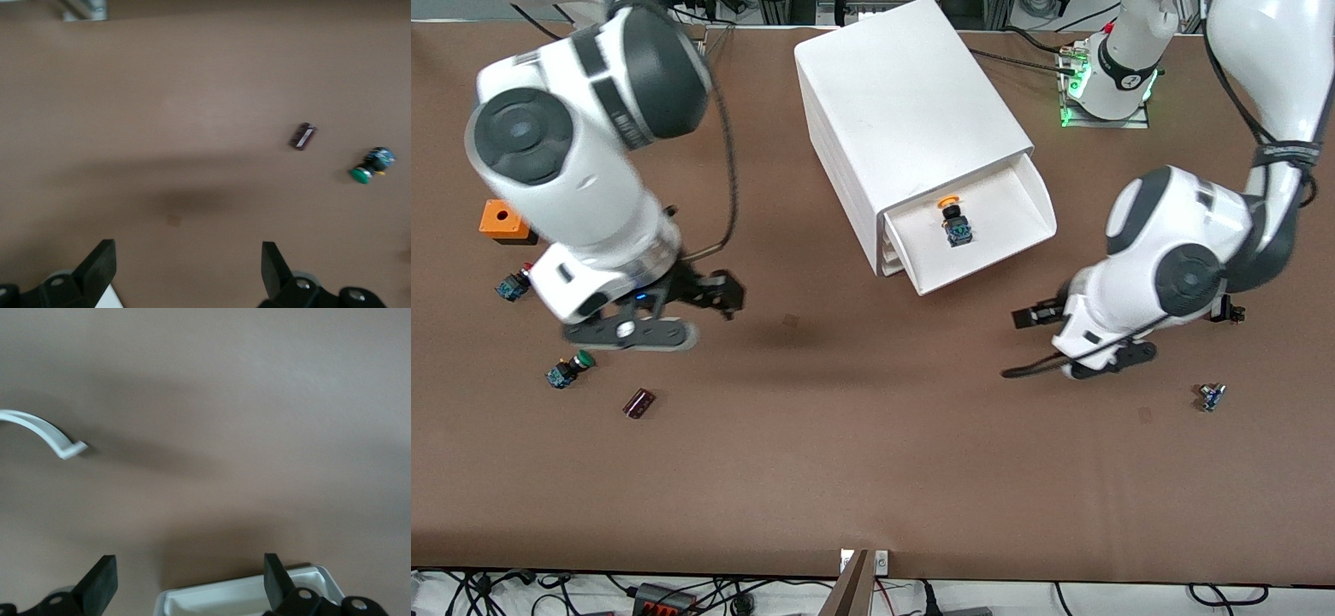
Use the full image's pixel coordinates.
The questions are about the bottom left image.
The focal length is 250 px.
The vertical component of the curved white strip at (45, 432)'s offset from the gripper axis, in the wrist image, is 8.9 cm up.
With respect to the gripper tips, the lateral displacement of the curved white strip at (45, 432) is 18.8 cm left.
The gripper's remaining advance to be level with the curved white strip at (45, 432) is 14.5 cm.
